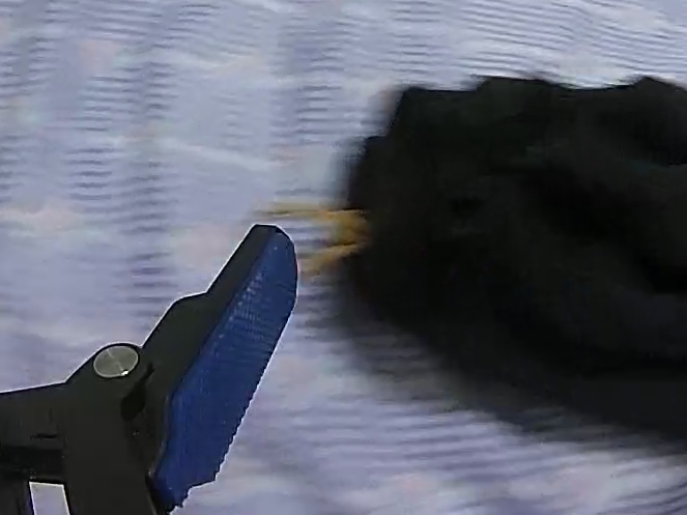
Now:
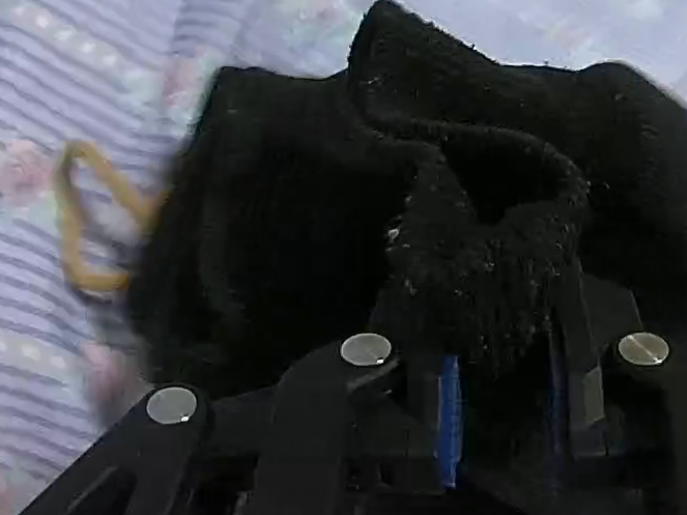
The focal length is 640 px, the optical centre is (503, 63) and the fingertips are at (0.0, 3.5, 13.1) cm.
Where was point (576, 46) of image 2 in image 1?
[598, 66]
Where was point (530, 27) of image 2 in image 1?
[555, 61]
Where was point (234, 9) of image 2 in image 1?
[330, 106]
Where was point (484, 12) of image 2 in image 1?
[514, 59]
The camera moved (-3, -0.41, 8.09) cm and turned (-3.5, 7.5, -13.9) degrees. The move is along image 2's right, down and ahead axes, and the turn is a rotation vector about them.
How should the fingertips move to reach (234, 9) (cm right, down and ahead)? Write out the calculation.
Same point in image 1: (330, 106)
Lens distortion: too large to triangulate
Depth by eye ≈ 21.6 cm
Right of the camera ≈ -9.7 cm
Down from the camera ≈ -1.9 cm
Offset = (right, down, depth) − fingertips = (-9.7, -1.9, 21.6) − (0.0, 3.5, 13.1) = (-9.7, -5.4, 8.5) cm
Would closing now pinch that exact spot? no
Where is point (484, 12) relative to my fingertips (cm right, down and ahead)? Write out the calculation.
Same point in image 1: (514, 59)
Lens distortion: small
Corrected for the turn = (514, 59) rotated by (3.5, -7.5, 13.9) degrees = (436, 13)
Shift in x = 436 − 484 = -48 px
Pixels from centre = 436 − 503 = -67 px
Depth = (focal length × move right − pixels from centre × move ahead) ÷ shift = (640 × (-3) − (-67) × 8.09) ÷ (-48) = (-1920 − (-542.03)) ÷ (-48) = -1377.97 ÷ (-48) = 28.7 cm
Right of the camera = (x − centre x) × depth ÷ focal length = (484 − 503) × 28.7 ÷ 640 = -0.9 cm
Down from the camera = (y − centre y) × depth ÷ focal length = (12 − 63) × 28.7 ÷ 640 = -2.3 cm
Offset = (right, down, depth) − fingertips = (-0.9, -2.3, 28.7) − (0.0, 3.5, 13.1) = (-0.9, -5.8, 15.6) cm
Would closing now pinch that exact spot? no
